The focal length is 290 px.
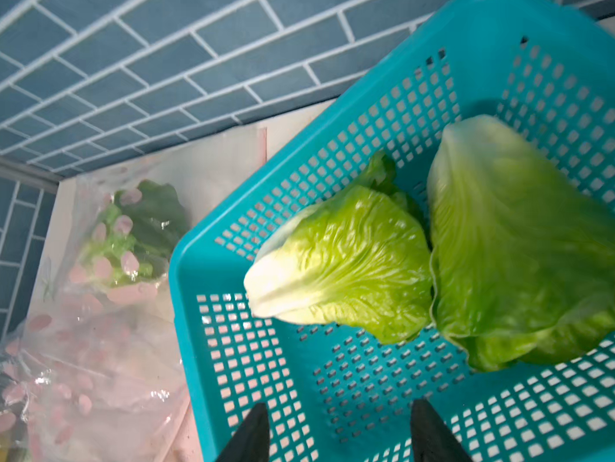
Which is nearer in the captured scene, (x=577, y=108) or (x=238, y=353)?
(x=577, y=108)

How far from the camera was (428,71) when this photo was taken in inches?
8.94

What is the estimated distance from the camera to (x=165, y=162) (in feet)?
1.754

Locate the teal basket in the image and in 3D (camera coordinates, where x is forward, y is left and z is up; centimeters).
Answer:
(191, 359), at (25.2, 9.7, -10.2)

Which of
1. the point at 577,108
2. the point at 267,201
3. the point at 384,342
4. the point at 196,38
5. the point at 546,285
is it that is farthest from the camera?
the point at 196,38

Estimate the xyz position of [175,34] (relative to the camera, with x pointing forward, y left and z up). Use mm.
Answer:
(344, 141, 198)

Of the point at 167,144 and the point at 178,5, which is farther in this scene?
the point at 167,144

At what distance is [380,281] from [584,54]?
173 mm

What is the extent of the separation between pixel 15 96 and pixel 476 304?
658 millimetres

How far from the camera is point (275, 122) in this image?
42.2 cm

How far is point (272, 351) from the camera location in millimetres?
299

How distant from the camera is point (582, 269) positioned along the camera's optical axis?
127 millimetres

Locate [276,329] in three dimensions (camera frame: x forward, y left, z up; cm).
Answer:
(32.0, 3.2, -10.1)

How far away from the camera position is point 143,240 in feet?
1.214

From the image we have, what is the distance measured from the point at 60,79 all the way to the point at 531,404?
61.9 cm

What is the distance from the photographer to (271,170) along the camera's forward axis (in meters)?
0.253

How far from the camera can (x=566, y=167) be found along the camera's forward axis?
202mm

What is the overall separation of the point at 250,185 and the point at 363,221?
107mm
